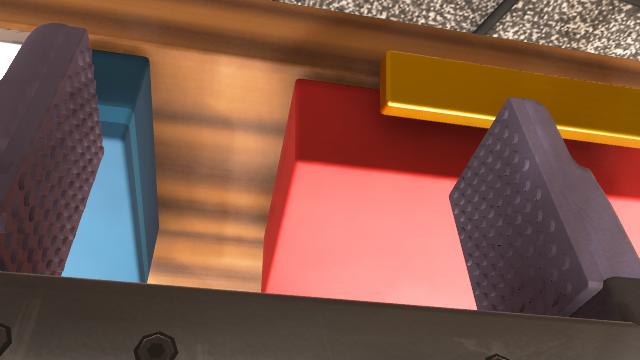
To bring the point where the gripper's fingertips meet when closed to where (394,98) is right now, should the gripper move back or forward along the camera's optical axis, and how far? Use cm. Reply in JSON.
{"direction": "forward", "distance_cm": 6.0}

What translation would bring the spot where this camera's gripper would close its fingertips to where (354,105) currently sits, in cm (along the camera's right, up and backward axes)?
(2.0, 1.7, -8.7)

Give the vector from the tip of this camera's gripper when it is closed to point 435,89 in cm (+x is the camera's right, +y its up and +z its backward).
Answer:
(4.9, 2.0, -6.5)

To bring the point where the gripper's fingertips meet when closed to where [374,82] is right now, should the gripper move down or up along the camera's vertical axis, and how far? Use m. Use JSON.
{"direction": "up", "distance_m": 0.029}

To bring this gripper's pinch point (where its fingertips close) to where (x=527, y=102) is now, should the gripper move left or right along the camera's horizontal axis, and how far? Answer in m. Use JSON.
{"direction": "right", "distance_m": 0.054}

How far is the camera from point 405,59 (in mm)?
198

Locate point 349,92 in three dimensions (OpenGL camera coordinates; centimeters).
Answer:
(1.3, 3.7, -22.3)

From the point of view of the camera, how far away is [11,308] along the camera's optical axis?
0.060 m

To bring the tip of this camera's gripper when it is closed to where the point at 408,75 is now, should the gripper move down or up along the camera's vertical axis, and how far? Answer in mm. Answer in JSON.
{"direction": "up", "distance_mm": 25}

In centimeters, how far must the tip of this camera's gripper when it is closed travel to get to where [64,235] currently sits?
5.8

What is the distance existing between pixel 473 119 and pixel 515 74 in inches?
1.08

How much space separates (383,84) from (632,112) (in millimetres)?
103

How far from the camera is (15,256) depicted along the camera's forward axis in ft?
0.271

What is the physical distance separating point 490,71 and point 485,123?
0.021m

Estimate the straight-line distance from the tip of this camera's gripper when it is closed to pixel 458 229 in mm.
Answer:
53

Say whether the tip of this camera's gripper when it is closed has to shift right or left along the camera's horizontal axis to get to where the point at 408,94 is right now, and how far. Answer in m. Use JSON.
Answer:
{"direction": "right", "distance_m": 0.038}

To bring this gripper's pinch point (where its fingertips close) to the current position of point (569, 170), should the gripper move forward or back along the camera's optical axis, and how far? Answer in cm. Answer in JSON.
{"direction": "back", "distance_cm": 2.1}

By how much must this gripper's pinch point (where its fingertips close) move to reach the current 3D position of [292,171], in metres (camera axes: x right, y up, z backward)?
(-0.005, -0.010, -0.066)

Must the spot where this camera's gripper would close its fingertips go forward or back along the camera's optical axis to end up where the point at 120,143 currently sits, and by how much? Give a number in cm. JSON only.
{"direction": "forward", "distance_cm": 5.1}

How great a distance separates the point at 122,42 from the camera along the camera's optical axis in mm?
209
